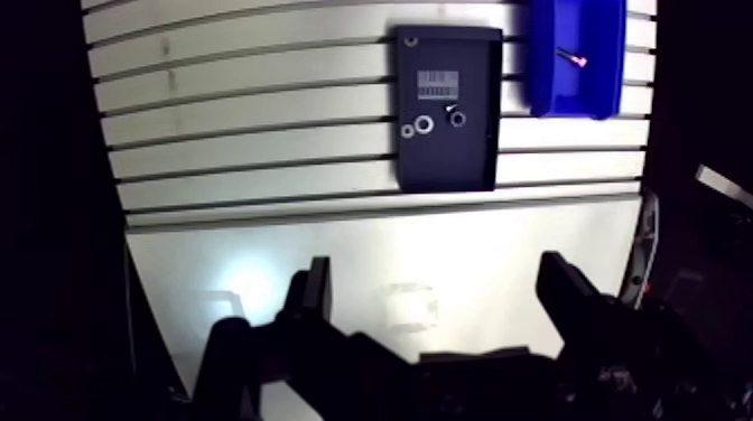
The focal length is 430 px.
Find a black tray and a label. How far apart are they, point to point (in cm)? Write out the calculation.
Black tray: pixel (448, 166), depth ≈ 55.2 cm
Label: pixel (439, 82), depth ≈ 50.3 cm
Difference across the image ≈ 10.1 cm
Depth difference = 55.2 − 50.3 = 4.9 cm
Total distance = √(difference across the image² + depth difference²) = √(10.1² + 4.9²) = 11.2 cm
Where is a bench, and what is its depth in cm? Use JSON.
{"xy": [247, 134], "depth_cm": 53.3}
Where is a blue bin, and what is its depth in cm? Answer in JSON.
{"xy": [582, 99], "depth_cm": 50.9}
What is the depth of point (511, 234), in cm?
59.3
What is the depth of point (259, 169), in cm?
55.5
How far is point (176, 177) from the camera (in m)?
0.56
